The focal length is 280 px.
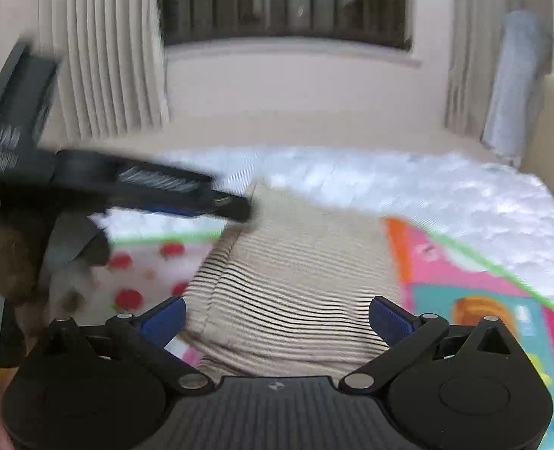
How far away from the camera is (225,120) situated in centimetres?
120.2

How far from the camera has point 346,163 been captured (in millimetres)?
518

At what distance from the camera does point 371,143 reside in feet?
3.230

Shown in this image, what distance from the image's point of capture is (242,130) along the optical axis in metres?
1.073

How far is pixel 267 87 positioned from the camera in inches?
50.28

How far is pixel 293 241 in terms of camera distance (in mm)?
223

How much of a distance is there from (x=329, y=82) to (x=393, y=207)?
1.102 metres

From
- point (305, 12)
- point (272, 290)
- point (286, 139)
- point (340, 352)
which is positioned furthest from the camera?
point (305, 12)

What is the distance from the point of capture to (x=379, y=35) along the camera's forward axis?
1.130 meters

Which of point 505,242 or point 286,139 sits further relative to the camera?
point 286,139

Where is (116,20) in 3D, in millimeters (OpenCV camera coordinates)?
(-748, -971, 904)

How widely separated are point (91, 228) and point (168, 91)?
1.381 metres

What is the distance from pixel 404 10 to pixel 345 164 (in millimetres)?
1256

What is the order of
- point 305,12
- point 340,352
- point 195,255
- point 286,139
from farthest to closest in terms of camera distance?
point 305,12 → point 286,139 → point 195,255 → point 340,352

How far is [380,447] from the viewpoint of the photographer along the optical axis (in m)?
0.035

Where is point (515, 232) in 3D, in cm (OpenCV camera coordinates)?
(40.2, 1.0, 34.9)

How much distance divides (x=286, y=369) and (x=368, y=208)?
0.297 meters

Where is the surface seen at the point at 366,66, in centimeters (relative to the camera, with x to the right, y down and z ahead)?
(44.4, -79.5, 120.2)

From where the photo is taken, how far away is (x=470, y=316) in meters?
0.226

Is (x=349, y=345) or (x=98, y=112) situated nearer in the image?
(x=349, y=345)

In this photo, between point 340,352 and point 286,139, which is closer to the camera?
point 340,352

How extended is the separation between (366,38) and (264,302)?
57.39 inches

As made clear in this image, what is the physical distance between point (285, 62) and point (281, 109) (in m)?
0.243
